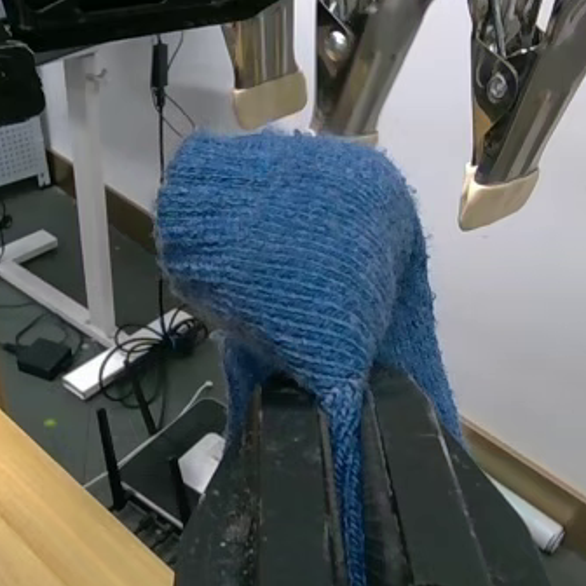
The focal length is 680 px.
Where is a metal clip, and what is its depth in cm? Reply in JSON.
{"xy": [269, 93], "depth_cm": 19.1}
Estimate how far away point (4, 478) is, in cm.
30.8
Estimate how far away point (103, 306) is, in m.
1.273
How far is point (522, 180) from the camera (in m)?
0.170
